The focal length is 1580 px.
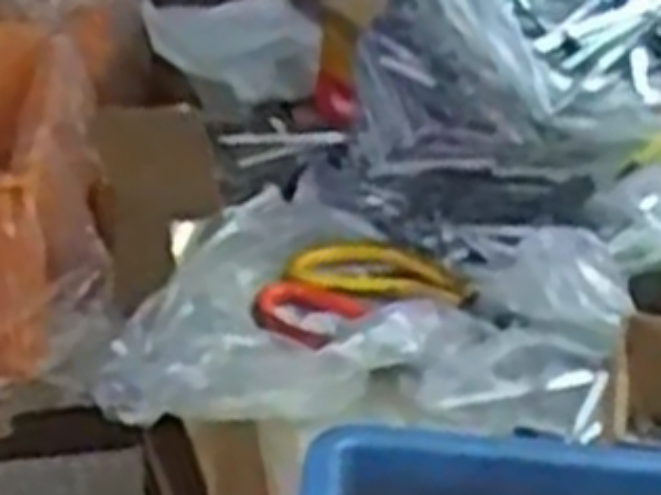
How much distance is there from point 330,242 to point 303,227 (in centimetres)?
2.7

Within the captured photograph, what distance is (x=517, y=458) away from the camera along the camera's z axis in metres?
0.65

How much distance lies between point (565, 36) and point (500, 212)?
133 millimetres

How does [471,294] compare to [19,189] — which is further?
[19,189]

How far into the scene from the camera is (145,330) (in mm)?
861

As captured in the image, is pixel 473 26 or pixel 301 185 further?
pixel 301 185

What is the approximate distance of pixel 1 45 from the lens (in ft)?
6.84

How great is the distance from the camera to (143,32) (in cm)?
240.0

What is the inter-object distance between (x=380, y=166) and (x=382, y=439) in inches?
14.91

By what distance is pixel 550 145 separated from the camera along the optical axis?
97.7cm

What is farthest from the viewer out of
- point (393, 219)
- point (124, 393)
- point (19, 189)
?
point (19, 189)

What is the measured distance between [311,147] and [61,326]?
774 mm

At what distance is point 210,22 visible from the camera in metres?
2.60

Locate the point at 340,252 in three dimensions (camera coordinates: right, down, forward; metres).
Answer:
(0.006, 0.003, 0.940)

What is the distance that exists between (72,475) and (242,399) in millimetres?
794

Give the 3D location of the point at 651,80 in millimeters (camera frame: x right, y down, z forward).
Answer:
(183, -95, 911)

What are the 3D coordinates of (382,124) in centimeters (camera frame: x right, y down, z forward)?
(3.3, -7.7, 99.4)

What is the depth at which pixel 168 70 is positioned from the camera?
2.50 meters

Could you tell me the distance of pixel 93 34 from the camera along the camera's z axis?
241.3 cm

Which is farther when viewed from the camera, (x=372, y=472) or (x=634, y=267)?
(x=634, y=267)

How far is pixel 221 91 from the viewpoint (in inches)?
84.74

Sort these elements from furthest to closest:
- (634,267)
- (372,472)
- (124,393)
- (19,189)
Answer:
(19,189) → (634,267) → (124,393) → (372,472)

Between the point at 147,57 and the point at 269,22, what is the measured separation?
24.4cm
